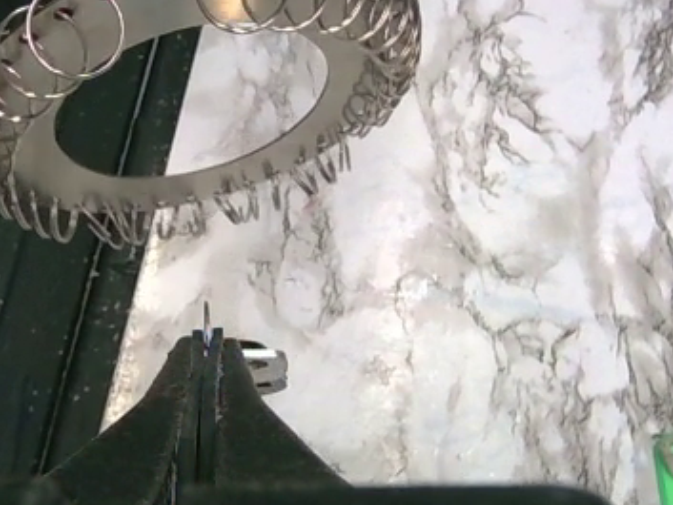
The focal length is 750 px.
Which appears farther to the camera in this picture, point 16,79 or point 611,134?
point 611,134

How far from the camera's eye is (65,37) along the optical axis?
0.544ft

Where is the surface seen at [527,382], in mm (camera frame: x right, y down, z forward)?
(101, 70, 417)

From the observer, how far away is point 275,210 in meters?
0.446

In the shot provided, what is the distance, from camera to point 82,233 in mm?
430

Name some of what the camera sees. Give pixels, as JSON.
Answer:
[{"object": "keyring", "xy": [14, 145]}]

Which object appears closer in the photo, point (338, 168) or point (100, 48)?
point (100, 48)

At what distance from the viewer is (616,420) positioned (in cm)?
41.3

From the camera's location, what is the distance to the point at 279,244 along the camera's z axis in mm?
437

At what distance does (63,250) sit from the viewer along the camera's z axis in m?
0.424

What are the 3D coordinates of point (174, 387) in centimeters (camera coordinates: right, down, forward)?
(-2.5, 2.1, 11.4)

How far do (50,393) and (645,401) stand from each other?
1.046 feet

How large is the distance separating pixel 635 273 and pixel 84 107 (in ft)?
1.140

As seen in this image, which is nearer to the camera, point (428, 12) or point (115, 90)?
point (115, 90)

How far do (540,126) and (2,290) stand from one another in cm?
34.1

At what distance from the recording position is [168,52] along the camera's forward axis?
0.493 meters

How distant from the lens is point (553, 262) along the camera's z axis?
17.65 inches

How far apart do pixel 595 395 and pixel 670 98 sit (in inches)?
8.22
